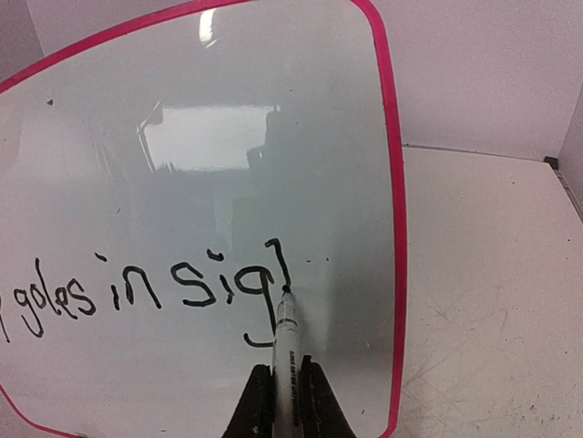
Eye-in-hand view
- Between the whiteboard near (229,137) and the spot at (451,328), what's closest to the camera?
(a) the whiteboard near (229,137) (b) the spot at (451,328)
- a
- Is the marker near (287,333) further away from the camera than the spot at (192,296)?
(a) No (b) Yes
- a
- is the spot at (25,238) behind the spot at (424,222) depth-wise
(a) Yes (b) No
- b
